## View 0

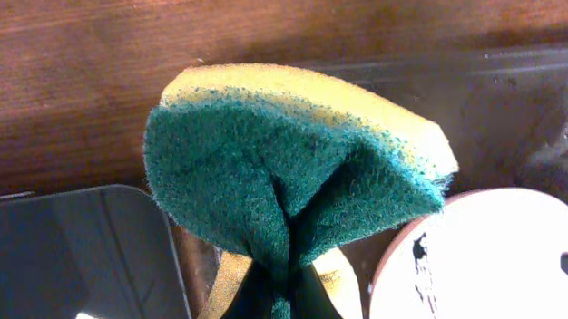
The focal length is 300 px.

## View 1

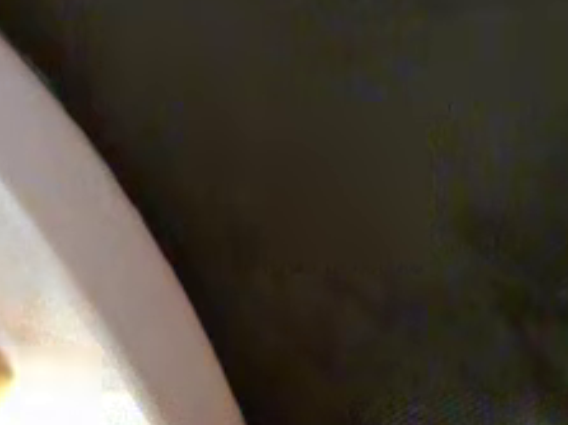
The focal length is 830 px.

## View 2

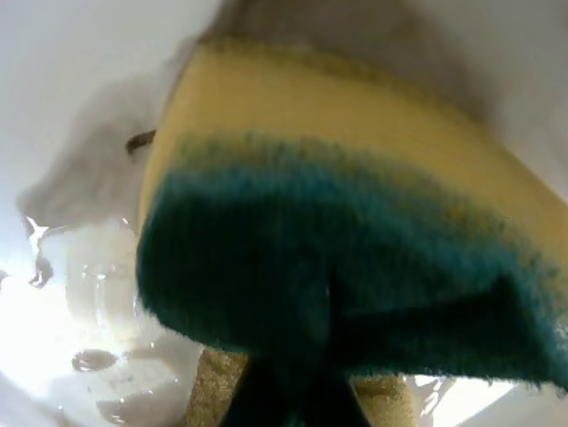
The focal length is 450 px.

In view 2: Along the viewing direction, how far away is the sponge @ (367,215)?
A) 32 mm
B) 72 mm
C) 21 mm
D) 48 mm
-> B
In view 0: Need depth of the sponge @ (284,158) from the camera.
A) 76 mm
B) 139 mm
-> A
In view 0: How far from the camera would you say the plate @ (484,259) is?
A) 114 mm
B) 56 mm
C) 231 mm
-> C
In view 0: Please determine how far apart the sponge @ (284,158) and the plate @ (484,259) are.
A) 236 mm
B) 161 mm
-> A
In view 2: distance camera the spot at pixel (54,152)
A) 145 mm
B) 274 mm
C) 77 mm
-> C
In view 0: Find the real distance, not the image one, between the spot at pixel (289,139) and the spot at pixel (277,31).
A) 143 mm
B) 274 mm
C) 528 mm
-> A
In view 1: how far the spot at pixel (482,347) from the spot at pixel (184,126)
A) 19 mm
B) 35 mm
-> B
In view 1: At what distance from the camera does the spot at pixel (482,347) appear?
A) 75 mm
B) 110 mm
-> A
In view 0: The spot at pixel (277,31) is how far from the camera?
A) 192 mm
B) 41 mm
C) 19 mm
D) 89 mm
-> A
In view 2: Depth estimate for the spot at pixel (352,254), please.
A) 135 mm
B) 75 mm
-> B
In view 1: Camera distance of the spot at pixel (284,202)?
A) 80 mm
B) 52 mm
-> A
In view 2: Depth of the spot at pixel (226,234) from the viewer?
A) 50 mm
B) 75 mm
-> B
